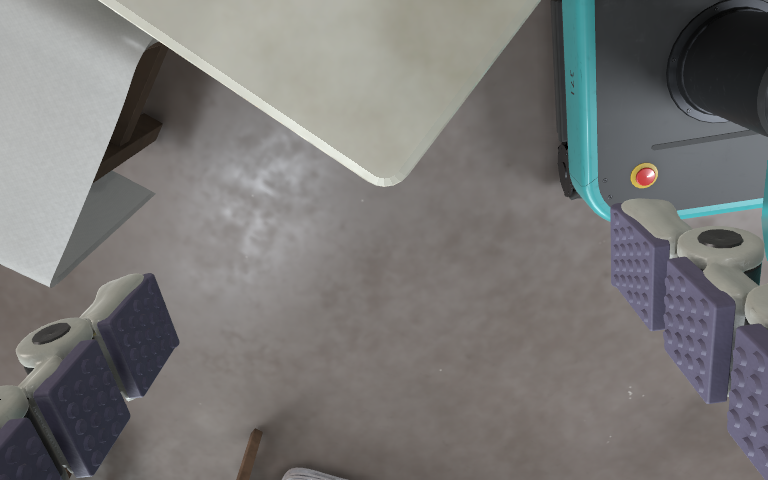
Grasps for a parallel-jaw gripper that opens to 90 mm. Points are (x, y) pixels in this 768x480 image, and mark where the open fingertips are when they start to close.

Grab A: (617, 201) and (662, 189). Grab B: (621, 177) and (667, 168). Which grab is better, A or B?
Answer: B

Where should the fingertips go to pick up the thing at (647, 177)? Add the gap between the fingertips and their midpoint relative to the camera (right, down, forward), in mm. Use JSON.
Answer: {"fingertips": [[632, 187], [656, 163]], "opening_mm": 57, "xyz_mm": [462, -114, 1018]}

